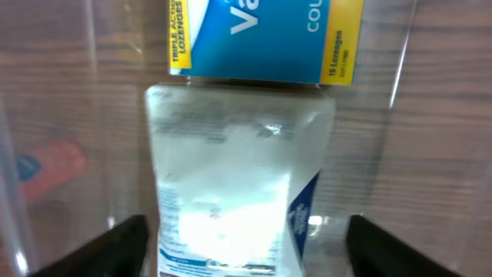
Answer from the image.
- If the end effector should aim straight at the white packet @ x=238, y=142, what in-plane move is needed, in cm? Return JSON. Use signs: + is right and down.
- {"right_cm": -0.2, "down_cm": -2.8}
